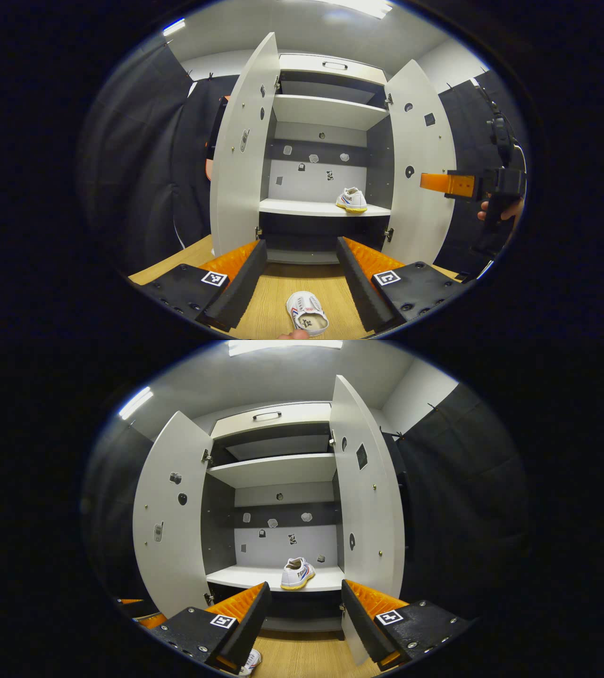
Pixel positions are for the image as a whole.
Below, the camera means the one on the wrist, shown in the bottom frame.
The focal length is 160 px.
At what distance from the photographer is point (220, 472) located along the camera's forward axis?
519mm

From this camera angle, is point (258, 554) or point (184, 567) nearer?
point (184, 567)

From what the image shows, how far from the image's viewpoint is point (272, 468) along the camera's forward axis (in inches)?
21.43

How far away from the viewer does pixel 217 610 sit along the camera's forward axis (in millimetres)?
75

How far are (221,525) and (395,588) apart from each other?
2.179 feet

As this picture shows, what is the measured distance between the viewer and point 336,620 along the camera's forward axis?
410 millimetres

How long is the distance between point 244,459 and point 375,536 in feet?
2.577

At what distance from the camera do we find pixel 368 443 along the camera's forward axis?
0.187m

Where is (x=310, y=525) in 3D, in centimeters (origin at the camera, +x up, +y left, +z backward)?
(-7.2, -4.0, -71.7)

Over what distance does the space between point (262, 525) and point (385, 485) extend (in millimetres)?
648

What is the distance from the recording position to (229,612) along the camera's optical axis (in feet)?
0.264

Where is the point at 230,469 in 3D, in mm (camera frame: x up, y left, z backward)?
(188, 276, -503)

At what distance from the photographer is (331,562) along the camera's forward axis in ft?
2.259

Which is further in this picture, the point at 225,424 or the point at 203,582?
the point at 225,424

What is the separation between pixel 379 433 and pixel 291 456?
1.201 ft

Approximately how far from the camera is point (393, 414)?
1342 millimetres
